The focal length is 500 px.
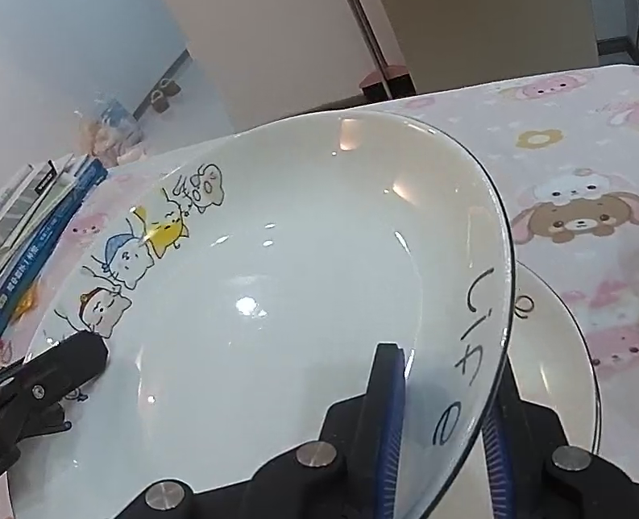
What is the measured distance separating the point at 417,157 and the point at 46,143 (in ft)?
9.544

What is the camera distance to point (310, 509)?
0.072m

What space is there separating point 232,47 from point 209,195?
5.922 feet

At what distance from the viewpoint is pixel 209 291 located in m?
0.214

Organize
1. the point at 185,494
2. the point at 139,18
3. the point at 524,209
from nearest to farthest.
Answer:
the point at 185,494 < the point at 524,209 < the point at 139,18

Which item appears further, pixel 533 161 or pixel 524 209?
pixel 533 161

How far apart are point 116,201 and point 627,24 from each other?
5.741 feet

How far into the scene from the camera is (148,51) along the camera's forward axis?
10.936 ft

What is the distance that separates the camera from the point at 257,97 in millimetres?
1984

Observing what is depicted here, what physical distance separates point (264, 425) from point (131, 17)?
3.741m

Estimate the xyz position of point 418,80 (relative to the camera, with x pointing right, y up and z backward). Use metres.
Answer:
(0.256, 0.487, -1.264)

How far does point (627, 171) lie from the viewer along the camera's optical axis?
28.2 cm

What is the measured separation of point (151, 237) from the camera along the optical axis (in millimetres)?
231

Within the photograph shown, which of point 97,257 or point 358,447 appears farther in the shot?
point 97,257

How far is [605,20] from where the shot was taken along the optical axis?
4.698 feet

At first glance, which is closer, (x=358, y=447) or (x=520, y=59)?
(x=358, y=447)

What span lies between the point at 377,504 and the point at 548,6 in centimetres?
126.4

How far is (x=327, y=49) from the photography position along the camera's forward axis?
174.0 cm

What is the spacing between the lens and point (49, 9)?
8.108ft

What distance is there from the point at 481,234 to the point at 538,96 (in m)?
0.311

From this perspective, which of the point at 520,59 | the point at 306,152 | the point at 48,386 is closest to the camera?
the point at 48,386

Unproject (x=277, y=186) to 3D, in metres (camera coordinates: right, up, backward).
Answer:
(-0.020, 0.033, -0.224)

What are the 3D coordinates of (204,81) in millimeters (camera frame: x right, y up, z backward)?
(-805, 1146, -3090)
